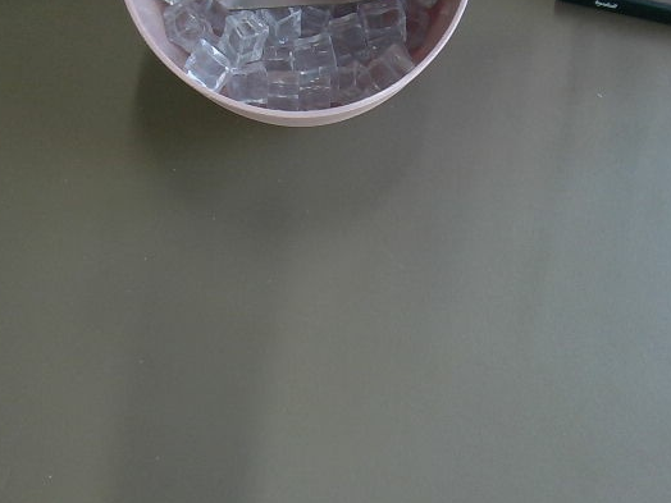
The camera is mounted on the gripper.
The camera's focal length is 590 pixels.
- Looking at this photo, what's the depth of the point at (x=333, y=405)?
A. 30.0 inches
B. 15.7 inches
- B
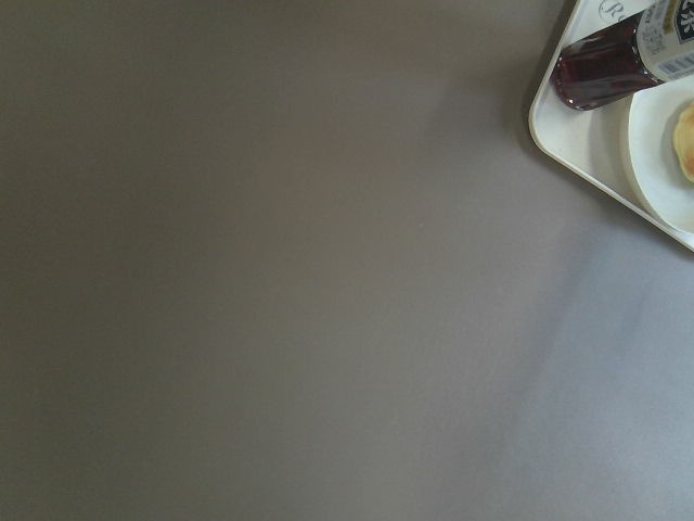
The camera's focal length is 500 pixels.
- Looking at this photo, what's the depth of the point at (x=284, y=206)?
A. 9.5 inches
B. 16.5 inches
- B
